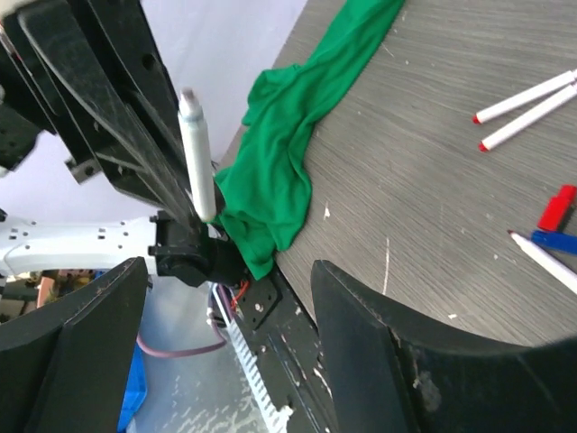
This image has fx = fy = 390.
Horizontally, the white pen @ (543, 89) is offset from the gripper to the right.
Between the green cloth @ (263, 184) and the blue cap @ (563, 243), the end-of-arm tool is nearest to the blue cap.
Only counting the approach direction, the white pen @ (543, 89) is forward of the fingertip plane by 18 cm.
